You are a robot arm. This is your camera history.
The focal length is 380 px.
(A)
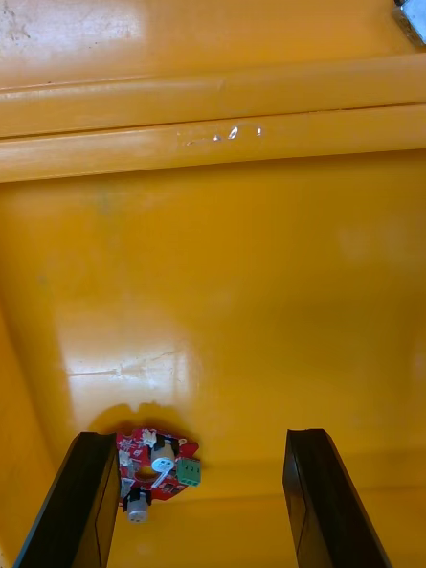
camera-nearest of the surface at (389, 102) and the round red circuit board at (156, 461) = The surface at (389, 102)
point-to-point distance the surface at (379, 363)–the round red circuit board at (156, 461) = 16 cm
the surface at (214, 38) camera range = 17 cm
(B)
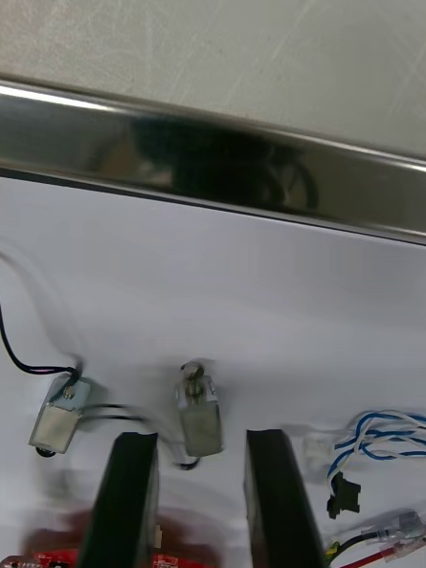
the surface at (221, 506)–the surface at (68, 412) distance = 8 cm
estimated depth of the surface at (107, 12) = 7 cm
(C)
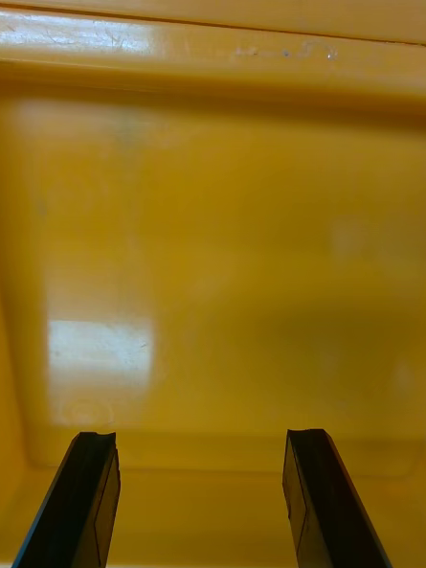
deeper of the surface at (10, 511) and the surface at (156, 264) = The surface at (10, 511)
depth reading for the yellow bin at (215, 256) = 22 cm
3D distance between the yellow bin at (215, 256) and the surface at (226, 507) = 19 cm
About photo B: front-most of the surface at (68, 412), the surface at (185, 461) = The surface at (68, 412)
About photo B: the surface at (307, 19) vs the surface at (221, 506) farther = The surface at (221, 506)
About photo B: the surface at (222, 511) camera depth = 15 cm
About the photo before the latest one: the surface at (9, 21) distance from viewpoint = 7 cm
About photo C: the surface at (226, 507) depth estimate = 28 cm
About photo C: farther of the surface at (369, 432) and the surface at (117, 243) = The surface at (369, 432)
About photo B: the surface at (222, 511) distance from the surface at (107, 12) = 16 cm
